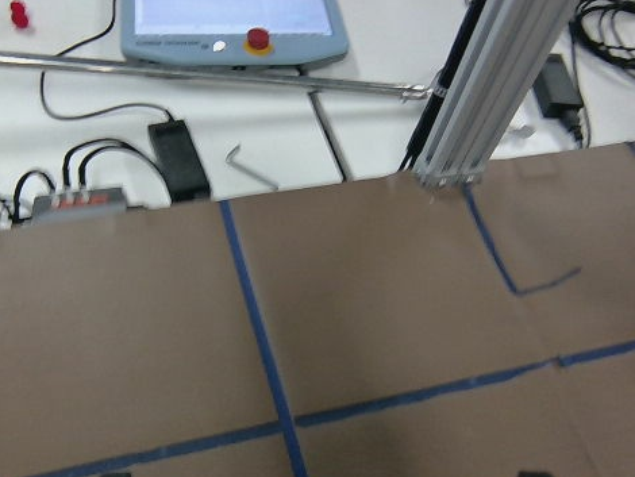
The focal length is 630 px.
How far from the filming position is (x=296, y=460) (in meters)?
0.48

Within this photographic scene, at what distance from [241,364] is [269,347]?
28mm

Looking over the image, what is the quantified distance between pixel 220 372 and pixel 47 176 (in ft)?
1.00

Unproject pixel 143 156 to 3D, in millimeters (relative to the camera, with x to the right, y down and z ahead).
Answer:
(-193, -91, 689)

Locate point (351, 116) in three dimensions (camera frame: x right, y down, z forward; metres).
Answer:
(0.043, -0.154, 0.805)

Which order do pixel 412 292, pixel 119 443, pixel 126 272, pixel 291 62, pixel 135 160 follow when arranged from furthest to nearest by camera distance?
pixel 291 62 > pixel 135 160 > pixel 412 292 > pixel 126 272 > pixel 119 443

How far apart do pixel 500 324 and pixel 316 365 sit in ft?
0.58

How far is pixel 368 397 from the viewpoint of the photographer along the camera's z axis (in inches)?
20.36

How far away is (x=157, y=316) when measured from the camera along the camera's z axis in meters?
0.53

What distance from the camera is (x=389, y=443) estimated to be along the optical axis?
49.8 cm

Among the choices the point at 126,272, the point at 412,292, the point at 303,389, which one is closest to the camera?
the point at 303,389

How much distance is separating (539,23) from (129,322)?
405 millimetres

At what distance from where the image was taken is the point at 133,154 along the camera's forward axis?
0.70 meters

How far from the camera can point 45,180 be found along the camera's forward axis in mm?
639

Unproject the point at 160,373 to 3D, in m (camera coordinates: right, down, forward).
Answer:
(-0.128, 0.110, 0.499)

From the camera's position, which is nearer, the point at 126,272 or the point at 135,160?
the point at 126,272

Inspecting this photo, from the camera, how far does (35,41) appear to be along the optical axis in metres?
0.79

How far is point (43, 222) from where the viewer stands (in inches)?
22.06

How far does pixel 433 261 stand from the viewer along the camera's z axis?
1.983ft

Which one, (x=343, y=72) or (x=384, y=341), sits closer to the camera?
(x=384, y=341)

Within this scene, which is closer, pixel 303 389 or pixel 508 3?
pixel 508 3

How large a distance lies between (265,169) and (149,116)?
0.15m

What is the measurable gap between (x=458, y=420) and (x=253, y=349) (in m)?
0.18
